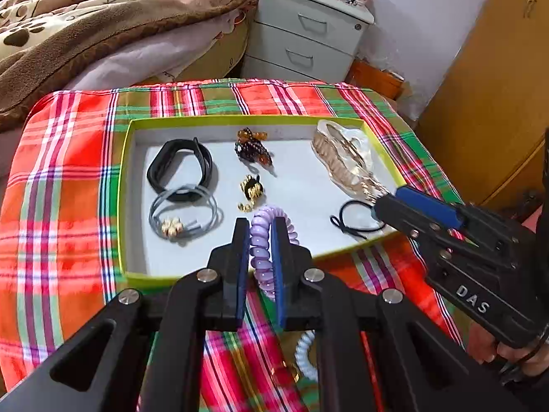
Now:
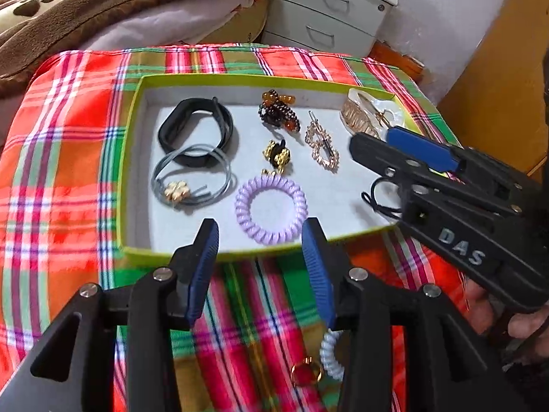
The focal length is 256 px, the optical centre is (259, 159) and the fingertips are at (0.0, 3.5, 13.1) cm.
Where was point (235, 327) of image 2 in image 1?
[221, 336]
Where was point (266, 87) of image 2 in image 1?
[241, 125]
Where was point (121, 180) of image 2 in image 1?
[119, 214]
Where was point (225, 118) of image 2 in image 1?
[205, 156]
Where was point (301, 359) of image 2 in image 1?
[279, 363]
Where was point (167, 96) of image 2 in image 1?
[153, 136]
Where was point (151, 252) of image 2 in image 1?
[148, 276]
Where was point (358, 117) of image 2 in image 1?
[327, 146]
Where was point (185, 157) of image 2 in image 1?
[174, 195]
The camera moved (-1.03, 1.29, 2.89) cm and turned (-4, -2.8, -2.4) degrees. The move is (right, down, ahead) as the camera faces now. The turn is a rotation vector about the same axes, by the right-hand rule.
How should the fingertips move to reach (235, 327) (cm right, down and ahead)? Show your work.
Same point in image 1: (221, 336)
Lens distortion: too large to triangulate
Estimated depth ≈ 12.9 cm
Right of the camera ≈ -1.4 cm
Down from the camera ≈ 10.1 cm
From the fingertips = (right, down, depth) - fingertips = (-1.4, 10.1, 12.9) - (0.0, 3.5, 13.1) = (-1.4, 6.6, -0.2) cm
If I closed now, would that point be between the fingertips? no
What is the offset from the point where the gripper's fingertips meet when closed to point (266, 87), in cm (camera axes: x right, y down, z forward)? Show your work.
Same point in image 1: (241, 125)
Lens distortion: too large to triangulate
Estimated depth ≈ 23.3 cm
Right of the camera ≈ 0.7 cm
Down from the camera ≈ -6.7 cm
From the fingertips = (right, down, depth) - fingertips = (0.7, -6.7, 23.3) - (0.0, 3.5, 13.1) = (0.7, -10.2, 10.2) cm
If I closed now, would that point be between the fingertips? no
